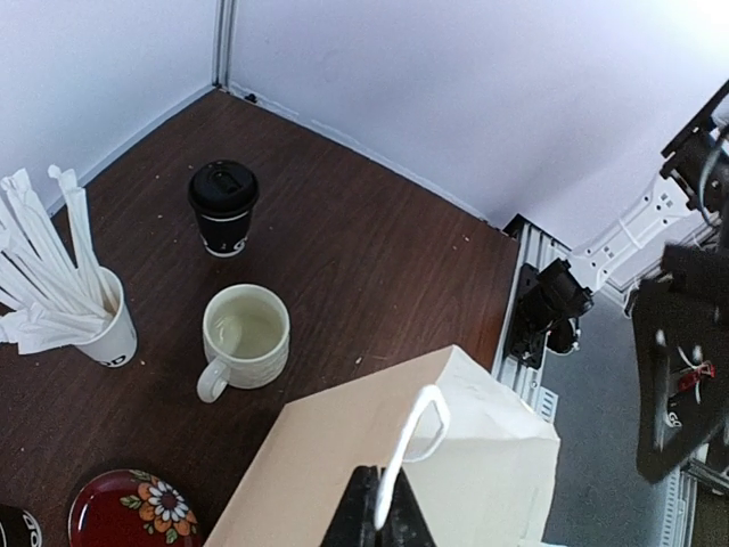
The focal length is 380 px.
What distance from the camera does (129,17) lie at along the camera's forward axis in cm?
40.9

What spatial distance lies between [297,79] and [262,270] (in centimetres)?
42.9

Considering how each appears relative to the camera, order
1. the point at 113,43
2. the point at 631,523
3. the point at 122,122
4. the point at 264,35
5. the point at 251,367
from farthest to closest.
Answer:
1. the point at 264,35
2. the point at 122,122
3. the point at 631,523
4. the point at 113,43
5. the point at 251,367

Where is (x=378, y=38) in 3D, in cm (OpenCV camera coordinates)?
(0.7, -42.7, 57.1)

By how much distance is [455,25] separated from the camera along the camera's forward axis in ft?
1.670

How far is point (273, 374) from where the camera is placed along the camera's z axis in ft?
1.373

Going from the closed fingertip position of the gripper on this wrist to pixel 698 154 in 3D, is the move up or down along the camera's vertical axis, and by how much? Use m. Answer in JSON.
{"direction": "up", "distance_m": 0.192}

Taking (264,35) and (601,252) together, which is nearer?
(601,252)

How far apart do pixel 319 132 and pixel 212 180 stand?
15.52 inches

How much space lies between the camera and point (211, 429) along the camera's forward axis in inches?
15.31

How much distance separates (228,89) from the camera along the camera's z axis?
0.735m

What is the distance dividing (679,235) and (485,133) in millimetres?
433

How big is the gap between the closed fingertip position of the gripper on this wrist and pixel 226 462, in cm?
35.8

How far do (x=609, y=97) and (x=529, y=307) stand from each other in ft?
1.233

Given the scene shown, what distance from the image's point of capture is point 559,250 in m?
0.735

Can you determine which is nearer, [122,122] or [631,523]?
[631,523]

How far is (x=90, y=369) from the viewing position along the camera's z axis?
370 millimetres

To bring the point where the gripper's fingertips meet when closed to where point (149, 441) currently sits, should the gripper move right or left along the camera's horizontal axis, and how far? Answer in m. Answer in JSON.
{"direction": "left", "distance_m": 0.254}

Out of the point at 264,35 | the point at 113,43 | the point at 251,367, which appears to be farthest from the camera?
the point at 264,35

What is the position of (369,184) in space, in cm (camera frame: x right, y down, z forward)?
(-0.9, -17.8, 66.0)

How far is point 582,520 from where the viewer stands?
44.4 centimetres

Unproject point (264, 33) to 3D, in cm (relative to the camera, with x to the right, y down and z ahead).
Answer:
(-21.6, -49.5, 62.4)

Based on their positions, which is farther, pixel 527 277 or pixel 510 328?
pixel 527 277

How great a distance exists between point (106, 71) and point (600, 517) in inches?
41.01

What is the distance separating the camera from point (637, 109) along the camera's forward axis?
0.483 metres

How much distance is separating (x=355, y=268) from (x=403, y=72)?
362 mm

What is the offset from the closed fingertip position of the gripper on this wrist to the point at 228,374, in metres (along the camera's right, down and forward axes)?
(-0.159, 0.044, 0.295)
